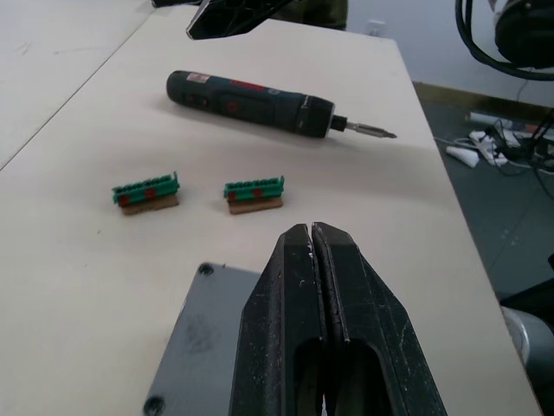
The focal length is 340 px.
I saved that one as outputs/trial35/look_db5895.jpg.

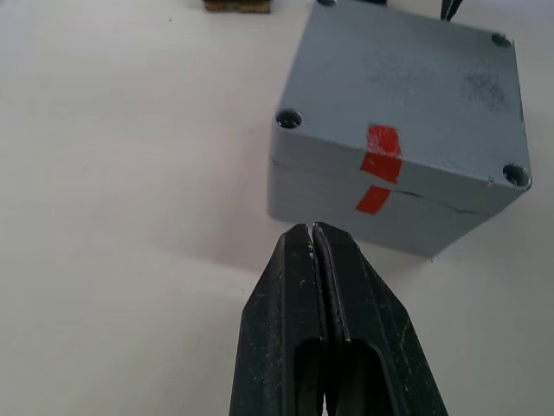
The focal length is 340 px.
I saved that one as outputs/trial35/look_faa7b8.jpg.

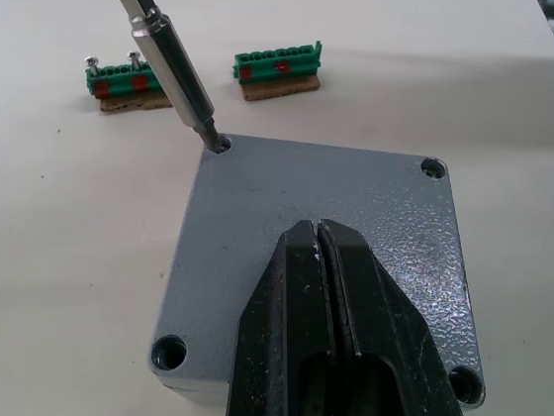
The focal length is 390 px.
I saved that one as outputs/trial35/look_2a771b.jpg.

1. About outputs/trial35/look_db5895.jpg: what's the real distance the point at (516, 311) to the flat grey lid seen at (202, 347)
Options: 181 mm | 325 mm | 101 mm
325 mm
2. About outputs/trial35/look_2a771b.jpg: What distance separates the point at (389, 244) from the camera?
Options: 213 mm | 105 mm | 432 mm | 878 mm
105 mm
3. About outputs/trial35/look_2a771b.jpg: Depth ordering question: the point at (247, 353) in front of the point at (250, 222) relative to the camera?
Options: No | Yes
Yes
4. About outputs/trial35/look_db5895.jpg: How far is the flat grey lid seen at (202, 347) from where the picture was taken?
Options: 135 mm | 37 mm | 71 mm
135 mm
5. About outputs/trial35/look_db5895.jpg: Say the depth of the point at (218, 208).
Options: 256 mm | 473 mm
256 mm
